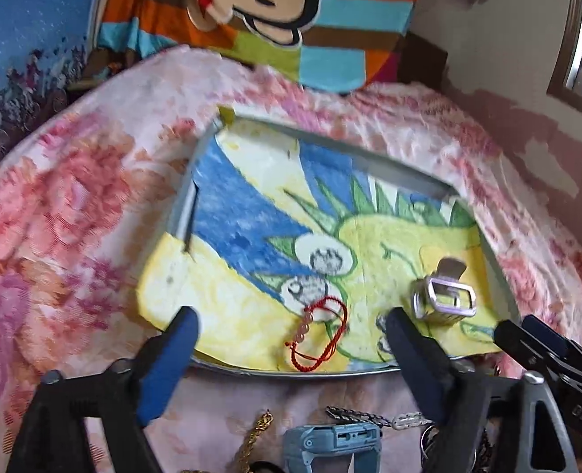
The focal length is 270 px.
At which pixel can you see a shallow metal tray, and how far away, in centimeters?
(407,176), 34.4 centimeters

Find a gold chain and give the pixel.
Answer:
[243, 462]

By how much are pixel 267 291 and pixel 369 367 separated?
89mm

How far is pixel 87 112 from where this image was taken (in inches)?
10.82

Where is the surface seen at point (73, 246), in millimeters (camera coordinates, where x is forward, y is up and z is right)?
(169, -8, -175)

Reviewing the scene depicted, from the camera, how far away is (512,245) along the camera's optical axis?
36.3 cm

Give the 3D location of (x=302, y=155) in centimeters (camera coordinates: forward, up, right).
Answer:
(30.4, 9.3, 1.3)

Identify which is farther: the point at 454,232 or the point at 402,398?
the point at 454,232

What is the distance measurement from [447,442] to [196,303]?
0.145 metres

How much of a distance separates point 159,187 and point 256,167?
0.099m

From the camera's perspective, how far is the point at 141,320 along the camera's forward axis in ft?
0.494

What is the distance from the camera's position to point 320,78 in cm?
97.1

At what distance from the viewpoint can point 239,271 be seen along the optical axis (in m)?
0.191

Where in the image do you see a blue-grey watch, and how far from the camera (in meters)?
(332, 450), 0.104 meters

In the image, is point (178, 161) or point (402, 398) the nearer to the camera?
point (402, 398)

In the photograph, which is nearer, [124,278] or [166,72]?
[124,278]

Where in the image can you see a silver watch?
(444, 296)

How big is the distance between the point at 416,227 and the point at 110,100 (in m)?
0.454

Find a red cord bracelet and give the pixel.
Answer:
[318,337]

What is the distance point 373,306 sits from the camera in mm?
212

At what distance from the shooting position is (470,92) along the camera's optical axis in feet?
4.038

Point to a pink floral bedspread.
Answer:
(52, 203)

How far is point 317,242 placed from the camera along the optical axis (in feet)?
0.782
